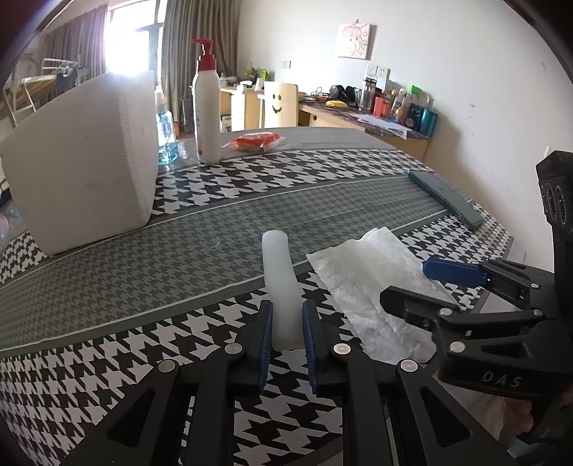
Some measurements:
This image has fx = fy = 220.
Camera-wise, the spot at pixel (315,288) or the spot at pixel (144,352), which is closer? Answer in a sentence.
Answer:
That would be the spot at pixel (144,352).
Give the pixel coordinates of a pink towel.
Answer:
I'd need a view that shows the pink towel, and this one doesn't.
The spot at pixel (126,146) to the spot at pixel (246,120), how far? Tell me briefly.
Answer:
approx 1.710m
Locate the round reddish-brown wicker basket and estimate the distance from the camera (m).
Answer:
I can't find the round reddish-brown wicker basket in this picture.
